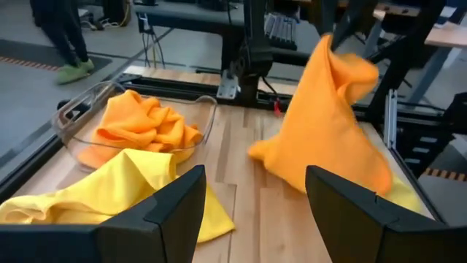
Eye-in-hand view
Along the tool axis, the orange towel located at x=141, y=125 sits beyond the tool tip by 297 millimetres.
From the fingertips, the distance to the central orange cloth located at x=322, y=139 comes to 229 millimetres.
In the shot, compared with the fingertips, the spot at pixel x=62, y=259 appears lower.
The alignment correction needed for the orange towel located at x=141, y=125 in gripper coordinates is 175 millimetres left and 72 millimetres down.
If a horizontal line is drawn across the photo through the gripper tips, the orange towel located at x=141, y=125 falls above it.
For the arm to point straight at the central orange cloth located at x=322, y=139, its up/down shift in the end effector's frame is 59 millimetres down.
